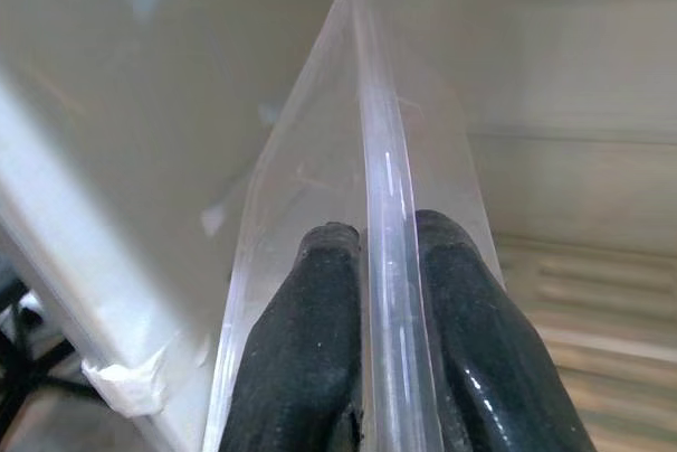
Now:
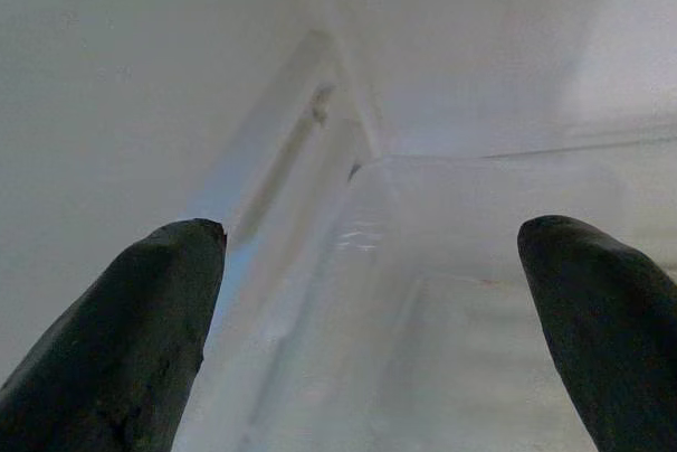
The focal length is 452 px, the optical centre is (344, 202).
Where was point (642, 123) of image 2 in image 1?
[520, 123]
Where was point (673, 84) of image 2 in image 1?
[534, 102]
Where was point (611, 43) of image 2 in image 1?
[503, 74]
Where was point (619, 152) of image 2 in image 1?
[508, 139]
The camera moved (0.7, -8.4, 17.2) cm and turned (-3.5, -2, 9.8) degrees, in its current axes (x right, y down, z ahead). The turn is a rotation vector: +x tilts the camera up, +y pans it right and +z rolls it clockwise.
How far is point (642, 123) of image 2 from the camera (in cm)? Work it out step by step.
In image 1: (520, 123)
Lens distortion: small
With the camera's turn undone = (520, 123) rotated by (3.5, 2, -9.8) degrees = (522, 62)
Parallax in x = 522 - 642 = -120 px
Pixels from centre = 522 - 344 = 178 px
Depth = (focal length * move right - pixels from centre * move ahead) / parallax = (452 * 0.7 - 178 * 17.2) / (-120) = (316.4 - 3061.6) / (-120) = -2745.2 / (-120) = 22.9 cm
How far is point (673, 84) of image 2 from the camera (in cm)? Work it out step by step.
In image 1: (534, 102)
Lens distortion: small
With the camera's turn undone = (534, 102) rotated by (3.5, 2, -9.8) degrees = (533, 37)
Parallax in x = 533 - 673 = -140 px
Pixels from centre = 533 - 344 = 189 px
Depth = (focal length * move right - pixels from centre * move ahead) / parallax = (452 * 0.7 - 189 * 17.2) / (-140) = (316.4 - 3250.8) / (-140) = -2934.4 / (-140) = 21.0 cm
